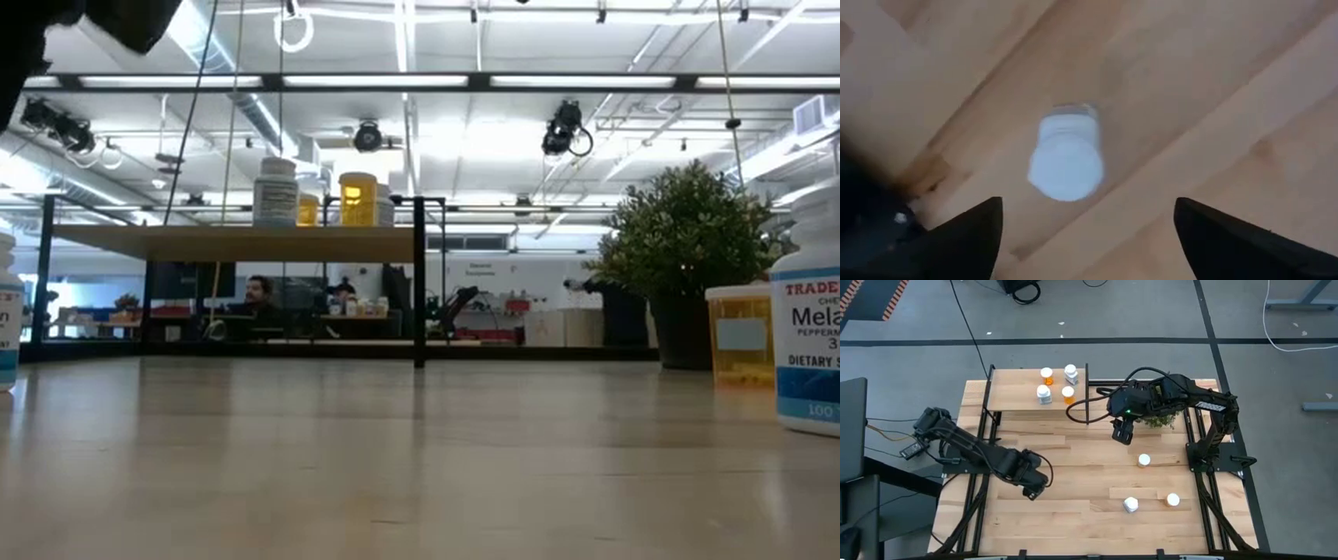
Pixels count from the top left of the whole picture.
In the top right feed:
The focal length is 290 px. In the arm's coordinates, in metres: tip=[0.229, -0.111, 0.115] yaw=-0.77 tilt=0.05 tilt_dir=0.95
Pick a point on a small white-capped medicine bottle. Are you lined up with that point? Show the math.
Small white-capped medicine bottle: pixel (1065, 162)
Where the gripper would land: (1087, 171)
Offset right in the image ≈ -0.011 m
Offset up in the image ≈ 0.004 m
Image right, in the arm's axes = (cos(yaw), sin(yaw)) = (cos(-0.77), sin(-0.77)) = (0.718, -0.696)
Image up, in the arm's axes = (-sin(yaw), cos(yaw)) = (0.696, 0.718)
Move = offset right × image right + offset up × image up = -0.011 × (0.718, -0.696) + 0.004 × (0.696, 0.718) = (-0.005, 0.011) m
New position = tip + move = (0.229, -0.111) + (-0.005, 0.011) = (0.224, -0.100) m
Length of the move = √((-0.005)² + 0.011²) = 0.012 m
Lined up (within 0.02 m)? 0.012 < 0.02, so yes
